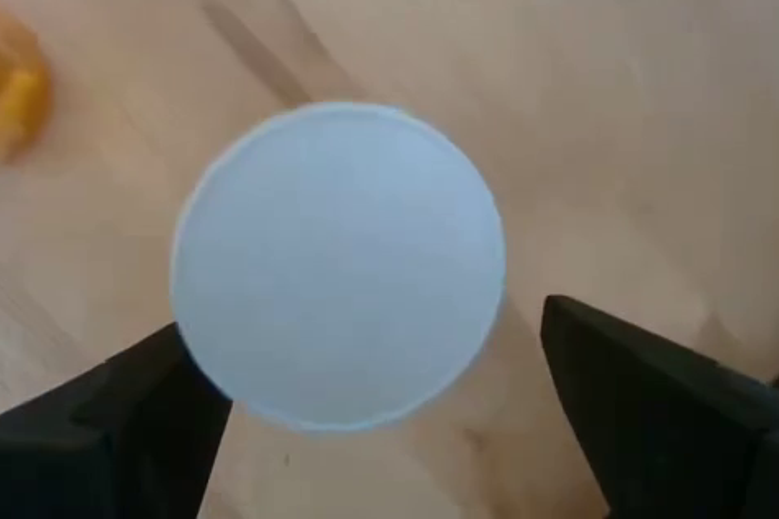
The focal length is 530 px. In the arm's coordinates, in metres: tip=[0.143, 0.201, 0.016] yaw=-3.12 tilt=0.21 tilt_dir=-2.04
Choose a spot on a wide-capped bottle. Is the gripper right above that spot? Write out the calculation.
Wide-capped bottle: pixel (338, 263)
Where the gripper would land: (403, 315)
Error right in the image: about -0.016 m
Error up in the image: about 0.021 m
Image right, in the arm's axes = (cos(yaw), sin(yaw)) = (cos(-3.12), sin(-3.12)) = (-1.000, -0.022)
Image up, in the arm's axes = (-sin(yaw), cos(yaw)) = (0.022, -1.000)
Move = error right * image right + error up * image up = -0.016 * (-1.000, -0.022) + 0.021 * (0.022, -1.000) = (0.016, -0.021) m
New position = tip + move = (0.143, 0.201) + (0.016, -0.021) = (0.159, 0.180) m
Distance to move = sqrt(0.016^2 + (-0.021)^2) = 0.026 m
Lined up (within 0.02 m)? 0.026 >= 0.02, so no
